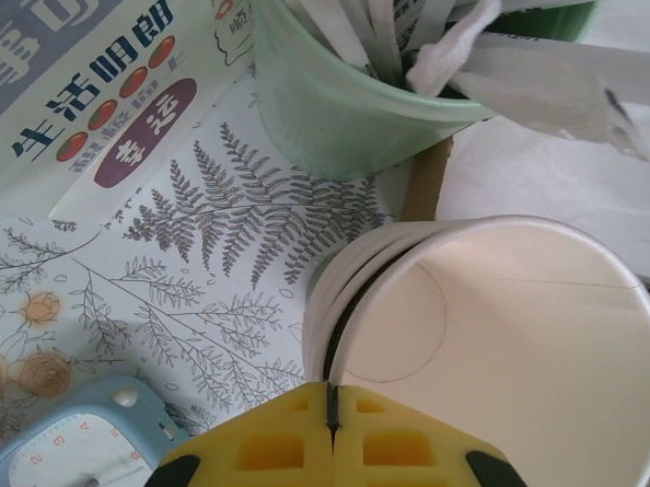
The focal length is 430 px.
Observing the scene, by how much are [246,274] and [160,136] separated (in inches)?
3.67

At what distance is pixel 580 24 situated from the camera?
123 mm

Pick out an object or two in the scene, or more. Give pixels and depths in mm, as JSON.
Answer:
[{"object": "bag", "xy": [91, 107], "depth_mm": 154}, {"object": "clock", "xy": [58, 475], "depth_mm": 219}]

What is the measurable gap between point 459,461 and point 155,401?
22.2 centimetres

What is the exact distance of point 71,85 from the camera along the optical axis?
0.447ft

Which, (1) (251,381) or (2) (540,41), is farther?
(1) (251,381)

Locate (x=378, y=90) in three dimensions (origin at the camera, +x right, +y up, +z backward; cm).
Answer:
(1.4, 4.1, -11.4)

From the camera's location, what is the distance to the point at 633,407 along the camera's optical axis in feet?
0.37

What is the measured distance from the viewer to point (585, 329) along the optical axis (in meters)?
0.12

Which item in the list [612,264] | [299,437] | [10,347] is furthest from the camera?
[10,347]

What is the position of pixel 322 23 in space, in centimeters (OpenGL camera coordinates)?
(-0.1, 5.1, -9.9)

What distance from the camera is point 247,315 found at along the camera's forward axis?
264mm

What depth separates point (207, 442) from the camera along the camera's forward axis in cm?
6.7

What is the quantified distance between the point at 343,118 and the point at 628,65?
0.08m

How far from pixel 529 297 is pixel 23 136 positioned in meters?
0.17

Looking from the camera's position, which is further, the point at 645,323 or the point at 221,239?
the point at 221,239

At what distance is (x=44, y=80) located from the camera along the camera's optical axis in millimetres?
125

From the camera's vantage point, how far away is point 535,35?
140mm
